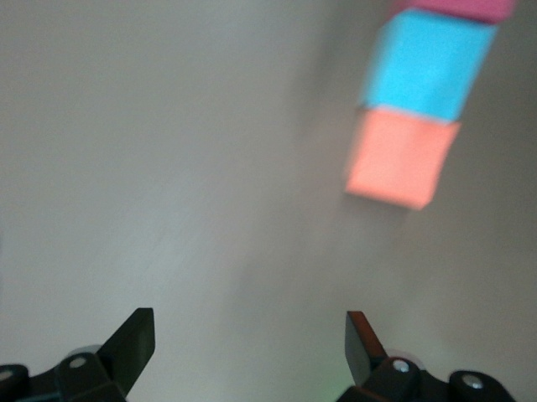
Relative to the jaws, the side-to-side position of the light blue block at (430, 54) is 11.8 cm right.
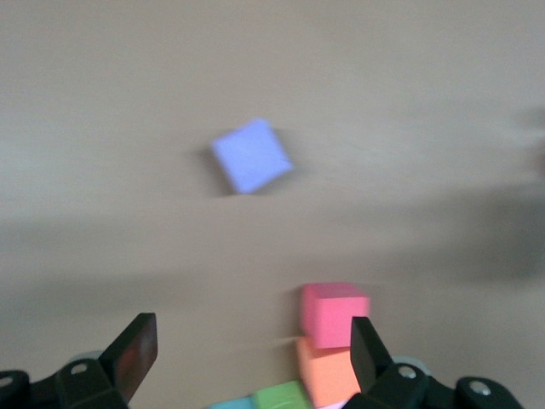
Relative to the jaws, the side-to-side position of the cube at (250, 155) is 1.6 cm left.
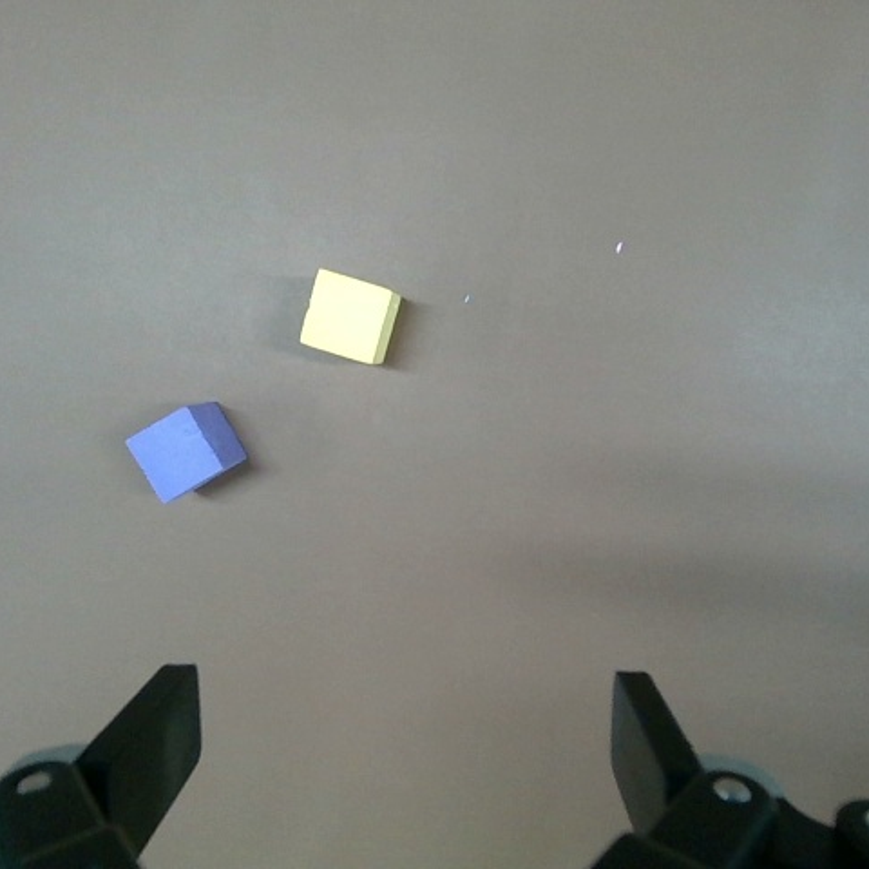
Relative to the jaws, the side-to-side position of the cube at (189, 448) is 19.9 cm left.
